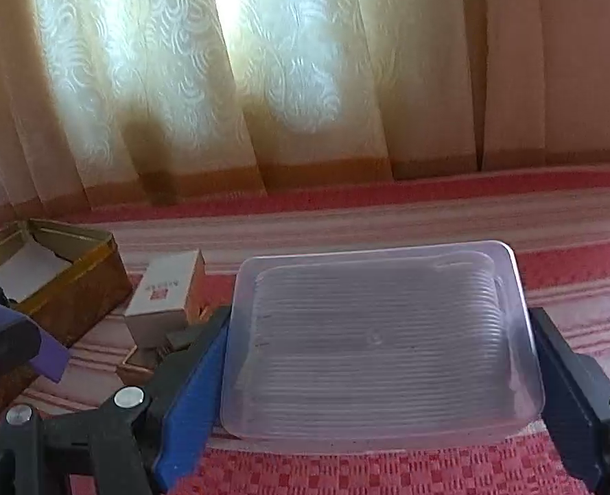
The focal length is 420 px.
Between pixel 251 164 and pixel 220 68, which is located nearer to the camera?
pixel 220 68

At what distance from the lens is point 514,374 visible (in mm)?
89

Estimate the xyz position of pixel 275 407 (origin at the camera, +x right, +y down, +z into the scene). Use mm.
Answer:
(-8, 39, 99)

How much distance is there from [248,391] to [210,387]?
0.034 feet

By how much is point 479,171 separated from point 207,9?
0.369m

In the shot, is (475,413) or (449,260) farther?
(449,260)

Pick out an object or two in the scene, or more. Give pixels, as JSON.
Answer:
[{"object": "clear ribbed plastic tray", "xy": [381, 345]}]

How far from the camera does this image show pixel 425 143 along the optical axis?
0.461 meters

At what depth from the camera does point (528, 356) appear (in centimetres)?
9.0

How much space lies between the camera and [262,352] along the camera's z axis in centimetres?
10.7

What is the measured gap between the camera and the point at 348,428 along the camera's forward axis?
0.303 ft

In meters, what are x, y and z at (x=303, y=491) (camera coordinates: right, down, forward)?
(-0.005, 0.112, 0.171)

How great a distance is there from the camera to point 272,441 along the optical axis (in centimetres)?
9.7

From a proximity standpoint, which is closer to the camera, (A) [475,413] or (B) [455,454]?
(A) [475,413]

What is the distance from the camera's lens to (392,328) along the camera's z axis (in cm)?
10.4

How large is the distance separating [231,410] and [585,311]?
0.792ft

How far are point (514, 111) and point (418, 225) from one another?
0.191 metres

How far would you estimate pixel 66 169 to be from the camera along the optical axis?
0.509 m
